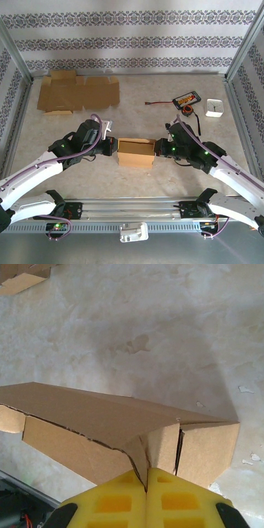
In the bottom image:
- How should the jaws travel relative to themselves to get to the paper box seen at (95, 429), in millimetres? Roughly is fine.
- That's 21 millimeters to the left, 21 millimeters up and 8 millimeters forward.
